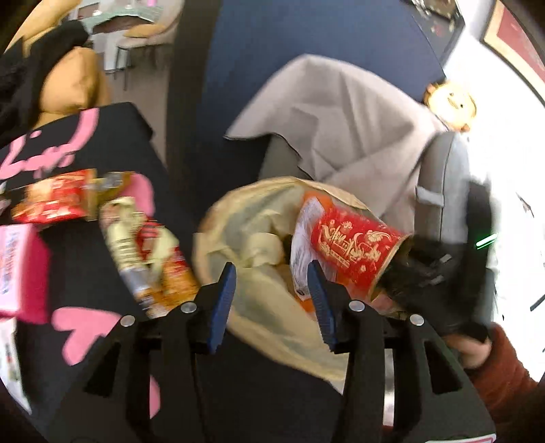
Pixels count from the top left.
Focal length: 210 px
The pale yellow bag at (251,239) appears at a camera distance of 19 centimetres.
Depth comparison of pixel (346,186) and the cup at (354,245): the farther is pixel (346,186).
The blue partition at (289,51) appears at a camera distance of 29 centimetres.
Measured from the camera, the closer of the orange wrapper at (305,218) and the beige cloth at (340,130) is the orange wrapper.
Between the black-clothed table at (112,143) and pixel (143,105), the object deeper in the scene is pixel (143,105).
